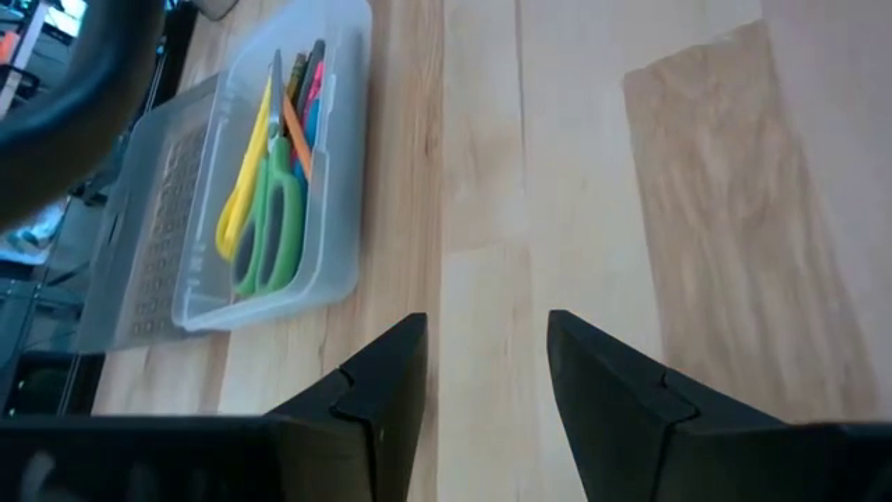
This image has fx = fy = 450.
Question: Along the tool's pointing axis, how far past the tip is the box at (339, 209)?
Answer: About 12.6 cm, forward only.

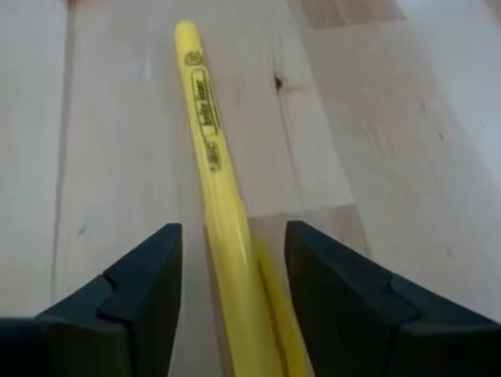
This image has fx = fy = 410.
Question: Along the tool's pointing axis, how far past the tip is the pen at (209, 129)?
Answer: About 3.3 cm, forward only.

